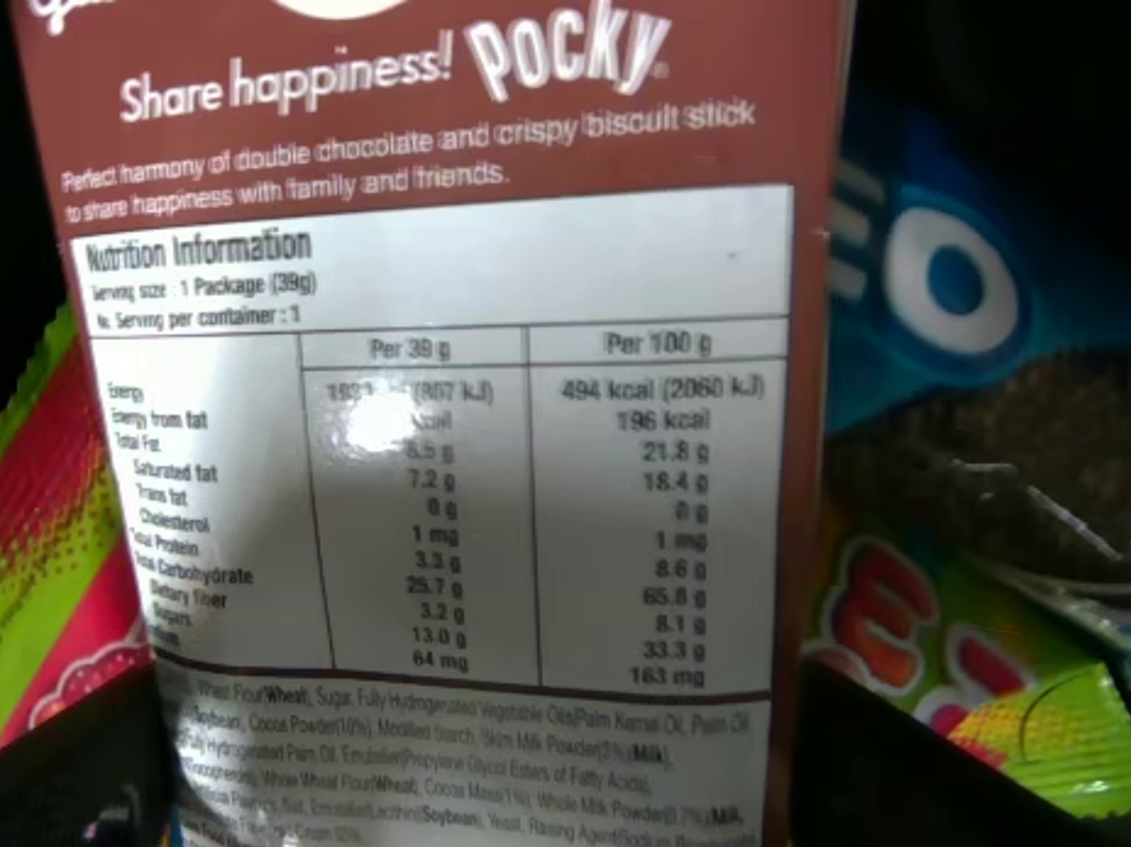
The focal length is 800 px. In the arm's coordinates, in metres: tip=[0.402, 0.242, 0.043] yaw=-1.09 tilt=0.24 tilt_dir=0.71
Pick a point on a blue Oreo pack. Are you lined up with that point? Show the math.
Blue Oreo pack: at (1044, 399)
Where the gripper would land: (462, 726)
Offset right in the image: about 0.067 m
Offset up in the image: about 0.040 m
Image right, in the arm's axes = (cos(yaw), sin(yaw)) = (cos(-1.09), sin(-1.09)) = (0.462, -0.887)
Image up, in the arm's axes = (-sin(yaw), cos(yaw)) = (0.887, 0.462)
Move = offset right * image right + offset up * image up = 0.067 * (0.462, -0.887) + 0.040 * (0.887, 0.462) = (0.066, -0.041) m
Target = tip + move = (0.402, 0.242) + (0.066, -0.041) = (0.468, 0.201) m
Distance to move = sqrt(0.066^2 + (-0.041)^2) = 0.078 m
Lined up (within 0.02 m)? 0.078 >= 0.02, so no
